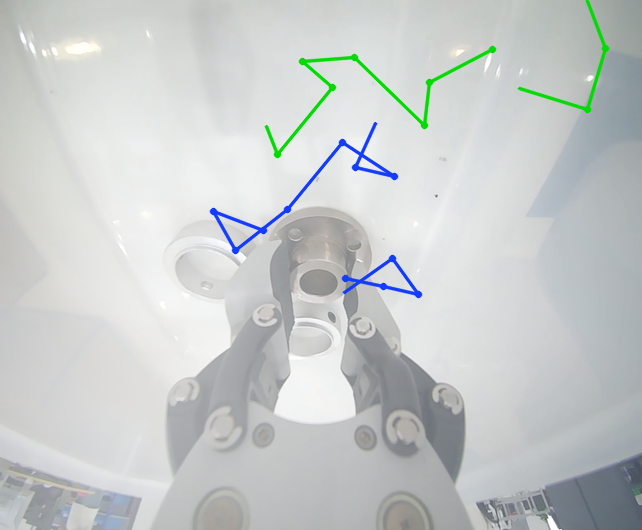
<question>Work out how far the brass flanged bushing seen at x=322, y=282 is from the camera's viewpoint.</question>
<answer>~5.2 in</answer>
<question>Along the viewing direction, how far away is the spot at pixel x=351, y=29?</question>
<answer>~2.9 in</answer>
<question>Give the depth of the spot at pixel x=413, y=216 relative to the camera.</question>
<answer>~4.6 in</answer>
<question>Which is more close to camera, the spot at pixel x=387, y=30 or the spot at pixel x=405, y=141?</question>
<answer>The spot at pixel x=387, y=30</answer>
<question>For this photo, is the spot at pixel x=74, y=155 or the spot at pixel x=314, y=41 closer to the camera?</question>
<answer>The spot at pixel x=314, y=41</answer>
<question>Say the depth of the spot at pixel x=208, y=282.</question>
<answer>~5.6 in</answer>
